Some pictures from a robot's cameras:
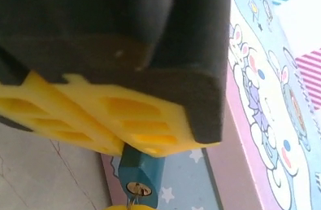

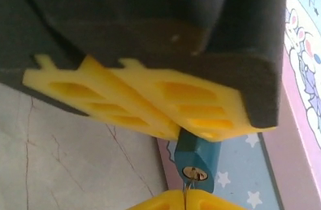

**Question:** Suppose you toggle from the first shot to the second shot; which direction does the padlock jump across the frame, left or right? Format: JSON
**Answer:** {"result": "right"}

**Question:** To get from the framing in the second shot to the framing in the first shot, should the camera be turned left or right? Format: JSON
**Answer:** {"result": "right"}

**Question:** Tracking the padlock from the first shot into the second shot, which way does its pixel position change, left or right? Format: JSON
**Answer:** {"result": "right"}

